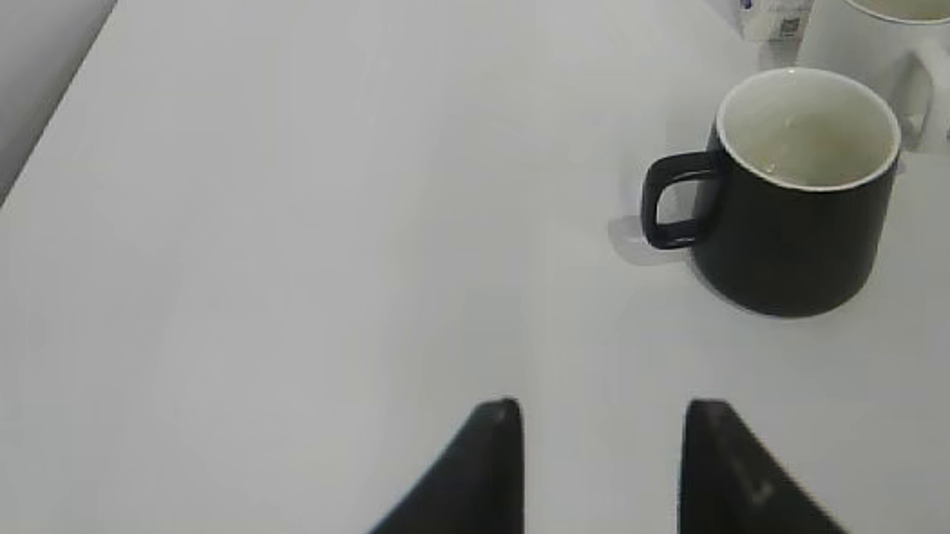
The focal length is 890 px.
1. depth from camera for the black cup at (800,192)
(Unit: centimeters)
37.1
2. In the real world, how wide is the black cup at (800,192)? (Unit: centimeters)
10.2
